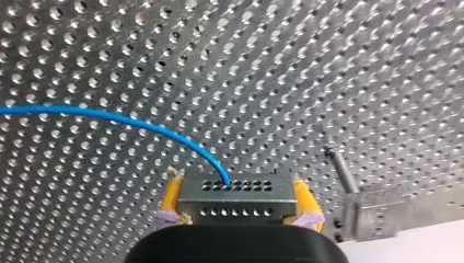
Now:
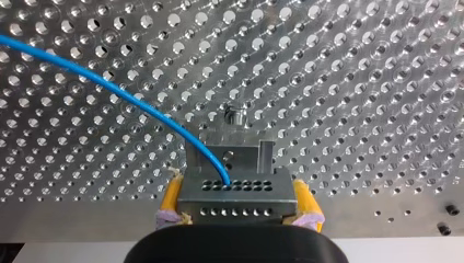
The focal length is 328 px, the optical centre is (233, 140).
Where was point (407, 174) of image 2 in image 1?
out of view
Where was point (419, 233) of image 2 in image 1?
out of view
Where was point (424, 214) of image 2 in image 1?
out of view
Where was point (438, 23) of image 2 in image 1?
out of view
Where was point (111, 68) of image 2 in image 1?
[235, 138]
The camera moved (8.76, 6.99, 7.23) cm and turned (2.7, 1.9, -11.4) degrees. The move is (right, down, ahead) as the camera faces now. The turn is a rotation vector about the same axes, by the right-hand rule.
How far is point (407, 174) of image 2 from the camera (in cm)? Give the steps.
Same point in image 1: out of view, so can't triangulate
Estimated depth ~ 32.2 cm
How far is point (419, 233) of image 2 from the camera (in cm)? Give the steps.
Same point in image 1: out of view, so can't triangulate
Estimated depth ~ 36.6 cm
